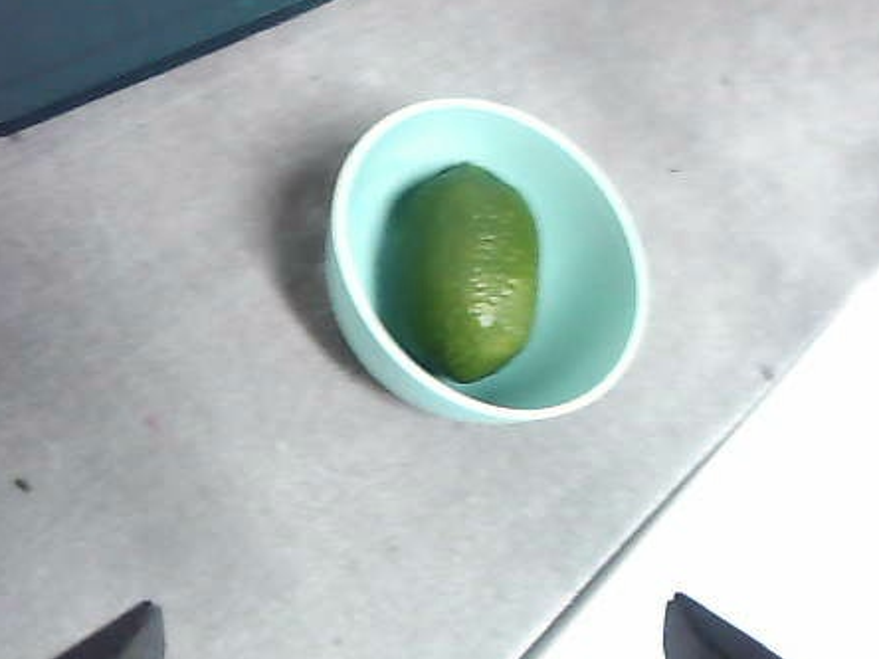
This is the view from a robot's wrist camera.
The bowl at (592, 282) — how far ahead of the fingertips along the approach axis?
A: 42.3 cm
B: 75.2 cm
C: 23.8 cm
D: 13.4 cm
C

How far do I shift left or right to line up with the bowl?
A: 6.7 cm right
B: 6.7 cm left
A

